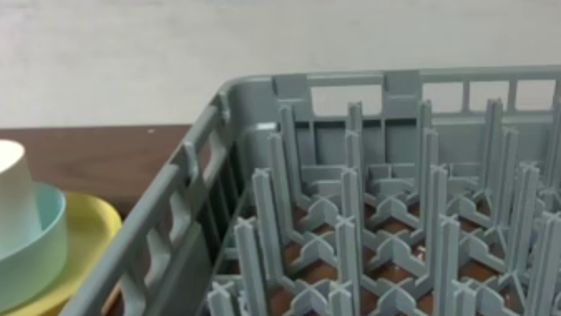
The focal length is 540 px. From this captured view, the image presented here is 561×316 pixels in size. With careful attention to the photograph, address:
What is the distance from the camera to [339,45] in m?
0.587

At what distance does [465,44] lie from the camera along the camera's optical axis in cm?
55.8

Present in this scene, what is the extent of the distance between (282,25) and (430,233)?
0.314m

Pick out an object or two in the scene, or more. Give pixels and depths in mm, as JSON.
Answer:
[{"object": "rack", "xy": [495, 235], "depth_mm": 373}]

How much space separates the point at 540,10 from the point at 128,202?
44.3cm

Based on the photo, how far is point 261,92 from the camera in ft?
1.551

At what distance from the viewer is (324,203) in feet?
1.381

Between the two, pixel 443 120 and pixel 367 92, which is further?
pixel 367 92

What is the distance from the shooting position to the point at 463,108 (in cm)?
46.3

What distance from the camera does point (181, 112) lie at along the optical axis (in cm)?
66.2

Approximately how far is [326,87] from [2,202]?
26.3 centimetres

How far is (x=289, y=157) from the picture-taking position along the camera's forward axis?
454mm

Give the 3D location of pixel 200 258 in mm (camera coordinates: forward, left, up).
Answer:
(357, 51, -66)

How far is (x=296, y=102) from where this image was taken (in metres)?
0.473

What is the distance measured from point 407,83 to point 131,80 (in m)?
0.343

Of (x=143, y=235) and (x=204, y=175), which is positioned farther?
(x=204, y=175)

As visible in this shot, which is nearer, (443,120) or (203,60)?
(443,120)

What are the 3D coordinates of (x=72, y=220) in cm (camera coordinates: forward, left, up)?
(46.7, 16.9, -5.2)
